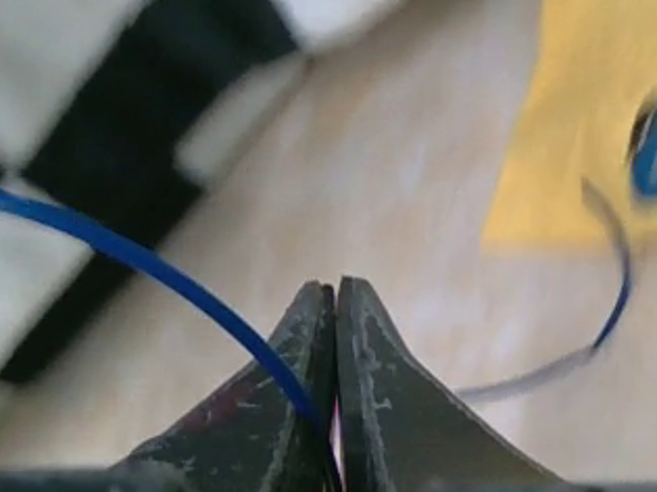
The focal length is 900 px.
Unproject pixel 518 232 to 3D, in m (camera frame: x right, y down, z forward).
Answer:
(0.057, -0.004, 0.271)

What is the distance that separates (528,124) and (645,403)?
0.323 ft

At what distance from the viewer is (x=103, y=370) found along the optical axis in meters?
0.425

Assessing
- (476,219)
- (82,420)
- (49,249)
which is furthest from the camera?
(82,420)

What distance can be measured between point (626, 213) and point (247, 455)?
156mm

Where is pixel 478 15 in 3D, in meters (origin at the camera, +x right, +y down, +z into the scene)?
(0.056, -0.085, 0.326)

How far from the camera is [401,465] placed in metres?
0.078

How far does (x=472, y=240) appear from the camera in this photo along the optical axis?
0.941 ft

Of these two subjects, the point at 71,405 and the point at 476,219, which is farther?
the point at 71,405

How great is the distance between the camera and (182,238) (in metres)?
0.419

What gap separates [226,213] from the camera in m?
0.399

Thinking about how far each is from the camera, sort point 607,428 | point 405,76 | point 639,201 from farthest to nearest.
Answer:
point 405,76 > point 607,428 > point 639,201

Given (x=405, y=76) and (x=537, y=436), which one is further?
(x=405, y=76)

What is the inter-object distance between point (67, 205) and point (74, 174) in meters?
0.014

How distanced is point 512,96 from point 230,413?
227mm

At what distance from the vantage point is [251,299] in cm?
36.3

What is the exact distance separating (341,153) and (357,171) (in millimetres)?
17

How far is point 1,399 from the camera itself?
47.0 cm

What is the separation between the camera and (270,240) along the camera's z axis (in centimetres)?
36.8

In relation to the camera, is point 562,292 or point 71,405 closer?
point 562,292

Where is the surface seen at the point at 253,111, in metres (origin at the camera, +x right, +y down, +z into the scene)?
(-0.033, -0.059, 0.394)

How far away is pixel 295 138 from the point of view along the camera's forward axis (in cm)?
38.3

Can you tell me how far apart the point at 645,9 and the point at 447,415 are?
0.192 metres
